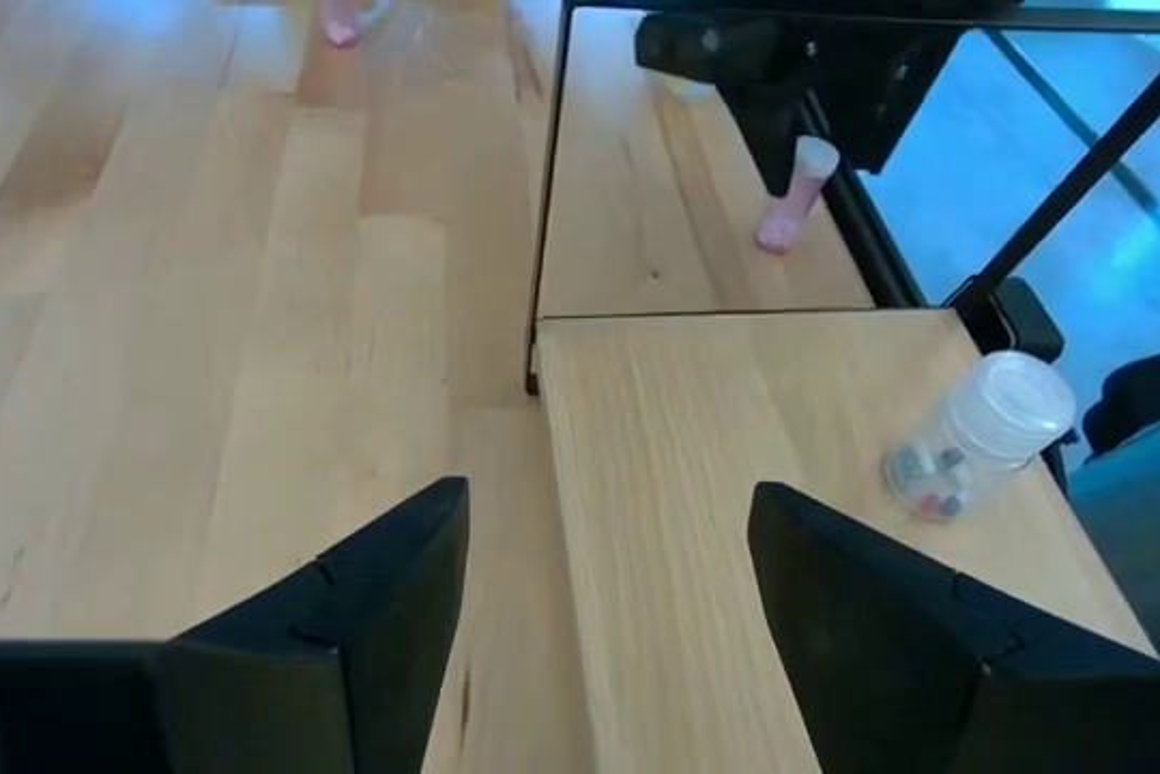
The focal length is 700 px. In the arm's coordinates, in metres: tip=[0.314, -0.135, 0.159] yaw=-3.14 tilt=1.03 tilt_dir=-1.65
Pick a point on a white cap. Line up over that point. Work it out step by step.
White cap: at (1012, 405)
Where the gripper would land: (519, 752)
Gap right in the picture ≈ 0.142 m
Gap up in the picture ≈ 0.079 m
Picture right, in the arm's axes = (cos(yaw), sin(yaw)) = (cos(-3.14), sin(-3.14)) = (-1.000, -0.002)
Picture up, in the arm's axes = (-sin(yaw), cos(yaw)) = (0.002, -1.000)
Move = gap right × picture right + gap up × picture up = 0.142 × (-1.000, -0.002) + 0.079 × (0.002, -1.000) = (-0.142, -0.079) m
New position = tip + move = (0.314, -0.135) + (-0.142, -0.079) = (0.172, -0.214) m
Length of the move = √((-0.142)² + (-0.079)²) = 0.162 m
Lined up before moving (within 0.02 m)? 0.162 ≥ 0.02, so no
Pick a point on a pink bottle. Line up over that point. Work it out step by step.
Pink bottle: at (817, 158)
Where the gripper would land: (519, 752)
Gap right in the picture ≈ 0.138 m
Gap up in the picture ≈ 0.263 m
Picture right, in the arm's axes = (cos(yaw), sin(yaw)) = (cos(-3.14), sin(-3.14)) = (-1.000, -0.002)
Picture up, in the arm's axes = (-sin(yaw), cos(yaw)) = (0.002, -1.000)
Move = gap right × picture right + gap up × picture up = 0.138 × (-1.000, -0.002) + 0.263 × (0.002, -1.000) = (-0.137, -0.263) m
New position = tip + move = (0.314, -0.135) + (-0.137, -0.263) = (0.177, -0.398) m
Length of the move = √((-0.137)² + (-0.263)²) = 0.297 m
Lined up before moving (within 0.02 m)? 0.297 ≥ 0.02, so no
